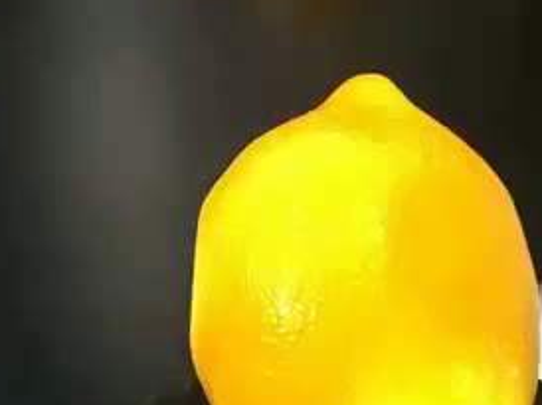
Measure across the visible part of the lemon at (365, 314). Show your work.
Real size ≈ 4.4 cm
Opposite edges: (192, 314), (537, 314)
Size in the image = 537 − 192 = 345 px
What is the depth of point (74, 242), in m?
0.242
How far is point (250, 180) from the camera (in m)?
0.081
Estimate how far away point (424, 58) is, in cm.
29.0
